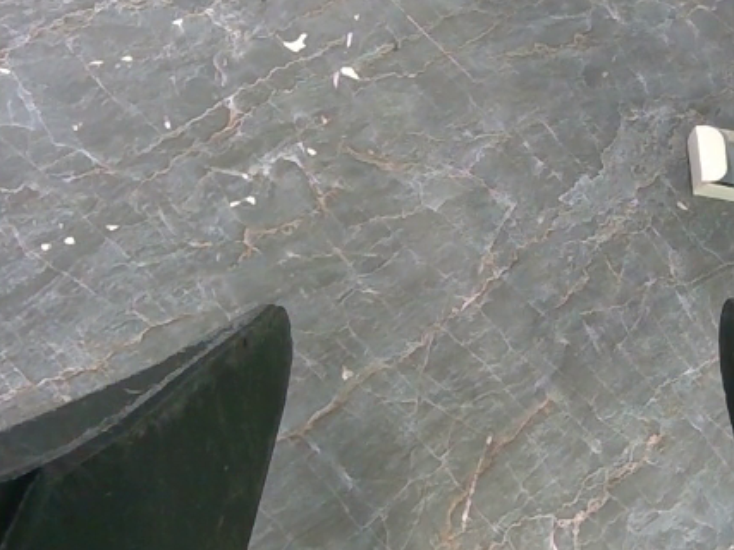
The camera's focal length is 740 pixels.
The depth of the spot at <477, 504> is 26 cm.
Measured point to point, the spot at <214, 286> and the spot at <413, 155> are 9 cm apart.
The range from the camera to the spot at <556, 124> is 32 cm.
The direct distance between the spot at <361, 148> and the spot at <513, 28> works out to 10 cm.
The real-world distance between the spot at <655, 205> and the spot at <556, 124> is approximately 6 cm.
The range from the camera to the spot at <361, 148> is 30 cm.
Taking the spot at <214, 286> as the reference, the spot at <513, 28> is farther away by 6 cm.
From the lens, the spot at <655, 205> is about 32 cm away.
